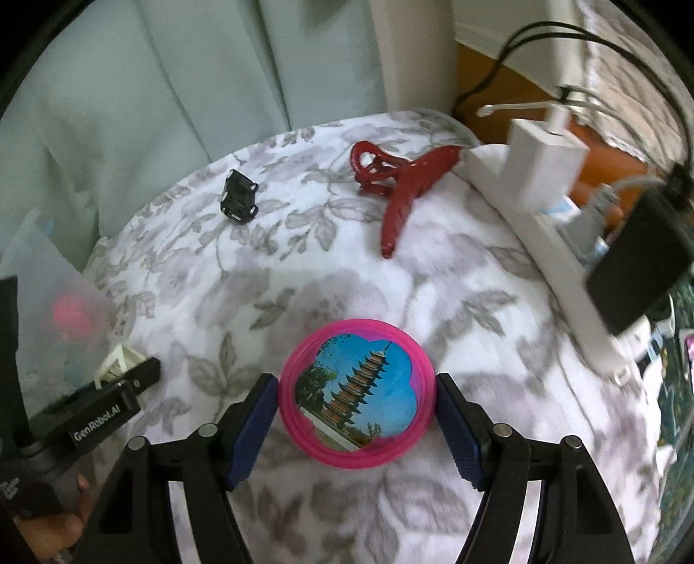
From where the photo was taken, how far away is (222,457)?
0.064m

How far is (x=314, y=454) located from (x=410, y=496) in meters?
0.049

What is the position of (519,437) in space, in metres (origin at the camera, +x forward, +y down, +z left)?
(0.064, 0.042, -0.053)

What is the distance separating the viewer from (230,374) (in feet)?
0.480

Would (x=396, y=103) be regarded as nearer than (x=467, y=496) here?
No

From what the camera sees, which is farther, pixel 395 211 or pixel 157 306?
pixel 157 306

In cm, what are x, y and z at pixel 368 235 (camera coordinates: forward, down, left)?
(17.5, -4.7, -1.1)

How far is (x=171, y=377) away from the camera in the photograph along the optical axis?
0.509 feet

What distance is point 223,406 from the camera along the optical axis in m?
0.137

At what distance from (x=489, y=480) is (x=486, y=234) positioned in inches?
5.84

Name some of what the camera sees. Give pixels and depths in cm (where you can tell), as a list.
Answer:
- black toy car (239,195): 21.1 cm
- container (57,304)
- black adapter (638,269)
- white power strip (542,234): 12.2 cm
- round pink disc (356,347): 12.0 cm

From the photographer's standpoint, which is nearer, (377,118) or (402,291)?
(402,291)

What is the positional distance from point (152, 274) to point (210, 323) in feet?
0.429

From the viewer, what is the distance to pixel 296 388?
0.112 metres

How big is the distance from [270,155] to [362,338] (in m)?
0.271

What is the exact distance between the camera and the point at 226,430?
0.239 feet

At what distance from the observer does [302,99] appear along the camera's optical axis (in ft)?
0.782

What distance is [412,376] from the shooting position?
10.9 cm
